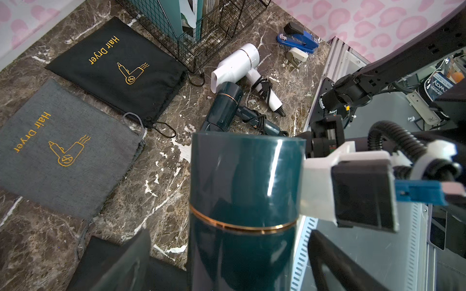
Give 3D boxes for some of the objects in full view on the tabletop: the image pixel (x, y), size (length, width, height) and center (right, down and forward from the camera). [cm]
1. black drawstring bag: [115, 64]; [24.2, 19.1, 3.1]; [-25.9, -17.4, 39.9] cm

